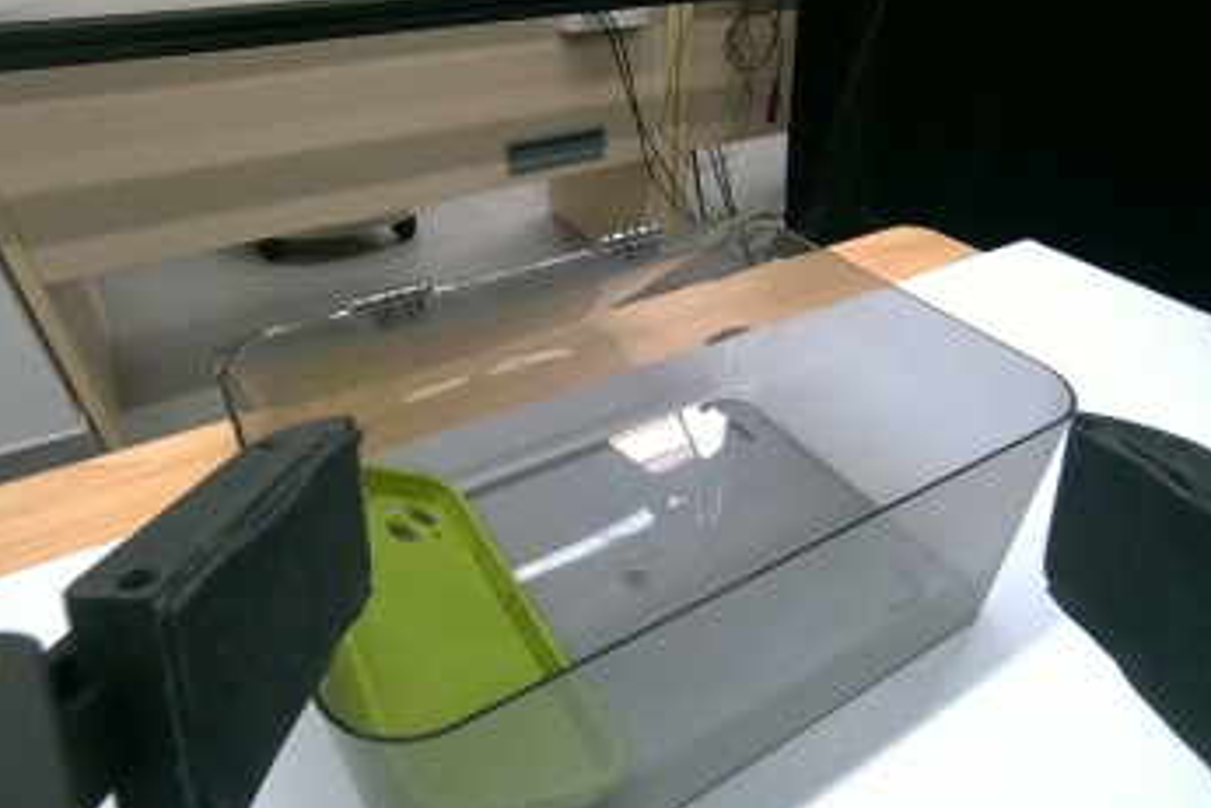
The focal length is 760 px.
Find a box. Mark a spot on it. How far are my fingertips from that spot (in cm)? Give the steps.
Where the fingertips would meet: at (694, 445), depth ≈ 11.2 cm
Box: at (712, 452), depth ≈ 36.0 cm
Ahead = object depth - fingertip depth = 36.0 - 11.2 = 24.8 cm
Right of the fingertips ≈ 3.2 cm
Down from the fingertips ≈ 1.8 cm
Straight-line distance = sqrt(ahead^2 + right^2 + down^2) = sqrt(24.8^2 + 3.2^2 + 1.8^2) = 25.1 cm
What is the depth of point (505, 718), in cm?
15.0
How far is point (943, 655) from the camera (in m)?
0.269
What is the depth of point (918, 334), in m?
0.282
